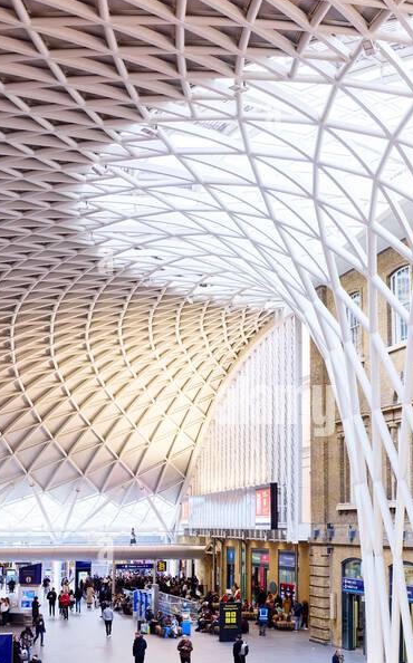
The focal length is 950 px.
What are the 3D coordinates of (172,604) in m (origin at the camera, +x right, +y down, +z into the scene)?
(-1.78, 13.98, 47.53)

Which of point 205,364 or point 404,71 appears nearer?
point 404,71

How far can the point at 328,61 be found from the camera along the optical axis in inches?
947

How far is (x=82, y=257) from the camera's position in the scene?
157 ft

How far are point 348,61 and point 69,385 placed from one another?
52637 mm

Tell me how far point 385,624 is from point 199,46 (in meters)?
19.7

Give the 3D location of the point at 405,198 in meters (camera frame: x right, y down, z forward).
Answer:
(6.60, -4.35, 31.77)

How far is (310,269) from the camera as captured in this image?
38407 millimetres

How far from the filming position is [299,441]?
171ft

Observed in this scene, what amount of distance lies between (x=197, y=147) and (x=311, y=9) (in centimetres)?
1269

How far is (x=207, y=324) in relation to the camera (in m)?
66.5

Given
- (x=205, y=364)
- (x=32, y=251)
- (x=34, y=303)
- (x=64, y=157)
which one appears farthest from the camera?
(x=205, y=364)

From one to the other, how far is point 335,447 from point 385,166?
52.2ft

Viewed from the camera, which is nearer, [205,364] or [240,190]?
[240,190]

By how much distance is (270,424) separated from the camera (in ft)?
196

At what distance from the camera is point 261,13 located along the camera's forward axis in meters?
20.9

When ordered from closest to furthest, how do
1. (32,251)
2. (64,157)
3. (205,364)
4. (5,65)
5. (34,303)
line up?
1. (5,65)
2. (64,157)
3. (32,251)
4. (34,303)
5. (205,364)

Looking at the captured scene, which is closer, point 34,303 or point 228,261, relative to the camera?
point 228,261

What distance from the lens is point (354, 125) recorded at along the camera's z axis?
28.9 meters

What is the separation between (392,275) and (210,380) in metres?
39.3

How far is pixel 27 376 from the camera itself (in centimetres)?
7049

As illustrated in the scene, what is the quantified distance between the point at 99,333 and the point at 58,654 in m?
30.1

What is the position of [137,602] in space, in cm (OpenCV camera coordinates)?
(-381, 1487, 5109)
